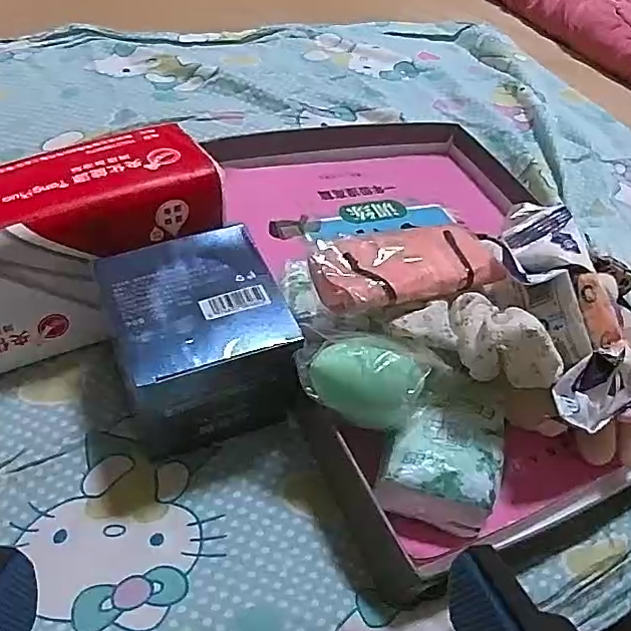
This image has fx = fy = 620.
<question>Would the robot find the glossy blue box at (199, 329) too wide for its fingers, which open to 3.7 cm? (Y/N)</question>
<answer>Y</answer>
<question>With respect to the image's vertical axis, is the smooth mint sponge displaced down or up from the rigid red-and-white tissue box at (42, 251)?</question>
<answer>down</answer>
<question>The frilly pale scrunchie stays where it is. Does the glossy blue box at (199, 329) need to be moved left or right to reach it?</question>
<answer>right</answer>
